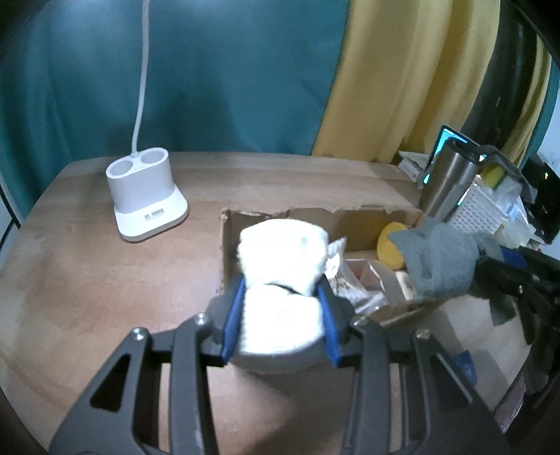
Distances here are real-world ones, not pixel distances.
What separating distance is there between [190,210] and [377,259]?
26.1cm

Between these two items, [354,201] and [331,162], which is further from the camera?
[331,162]

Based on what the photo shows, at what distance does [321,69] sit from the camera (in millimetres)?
303

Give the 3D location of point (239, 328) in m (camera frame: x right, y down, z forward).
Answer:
(-0.018, 0.045, 0.087)

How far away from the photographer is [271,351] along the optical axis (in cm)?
7.7

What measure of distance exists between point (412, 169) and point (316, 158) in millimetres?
257

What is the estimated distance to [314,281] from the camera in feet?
0.345

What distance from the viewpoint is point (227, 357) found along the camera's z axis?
67 millimetres

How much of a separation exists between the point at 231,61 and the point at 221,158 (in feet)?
0.618

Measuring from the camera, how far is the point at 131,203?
22.7cm

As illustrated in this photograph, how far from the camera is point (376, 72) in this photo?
0.972 feet

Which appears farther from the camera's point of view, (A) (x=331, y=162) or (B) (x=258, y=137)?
(A) (x=331, y=162)

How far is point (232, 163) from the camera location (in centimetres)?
38.3

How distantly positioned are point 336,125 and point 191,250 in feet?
1.183

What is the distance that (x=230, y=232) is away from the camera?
198 millimetres

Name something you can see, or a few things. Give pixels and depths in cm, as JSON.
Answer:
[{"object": "cardboard box", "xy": [315, 217], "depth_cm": 21.3}, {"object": "white cloth roll", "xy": [280, 252], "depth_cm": 11.0}]

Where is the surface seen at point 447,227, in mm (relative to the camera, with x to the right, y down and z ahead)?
(103, 0, 103)

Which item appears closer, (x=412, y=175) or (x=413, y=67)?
(x=413, y=67)
